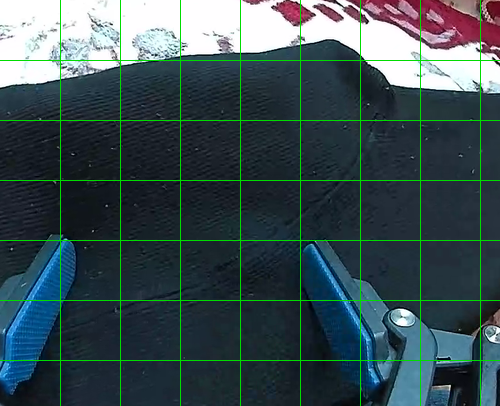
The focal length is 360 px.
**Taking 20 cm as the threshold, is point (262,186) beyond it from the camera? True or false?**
false

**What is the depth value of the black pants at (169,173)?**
I'd say 11.8 cm.

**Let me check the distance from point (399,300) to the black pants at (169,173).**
Best guess: 9.6 cm.

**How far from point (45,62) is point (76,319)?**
approx 11.6 cm

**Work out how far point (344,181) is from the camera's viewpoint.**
It's roughly 13.5 cm from the lens.

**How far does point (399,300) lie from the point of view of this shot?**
I'd estimate 12.2 cm.

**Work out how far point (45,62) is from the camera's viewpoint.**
It's roughly 13.5 cm from the lens.

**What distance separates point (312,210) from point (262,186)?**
2.0 cm

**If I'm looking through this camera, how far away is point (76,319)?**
About 9.8 cm from the camera.

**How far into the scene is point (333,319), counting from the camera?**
9.7 cm from the camera.

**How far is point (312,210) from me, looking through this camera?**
It's 12.9 cm away.

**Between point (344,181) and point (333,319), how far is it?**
~5.7 cm

